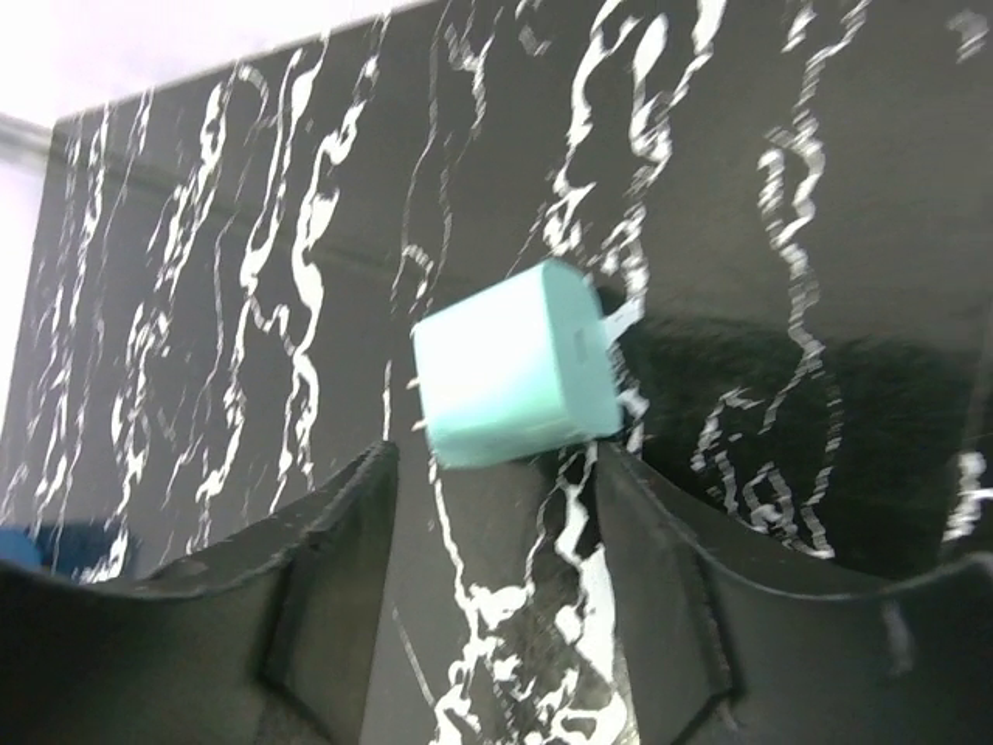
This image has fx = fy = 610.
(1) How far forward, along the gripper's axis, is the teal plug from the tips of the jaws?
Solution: 9 mm
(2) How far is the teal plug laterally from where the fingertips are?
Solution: right: 5 mm
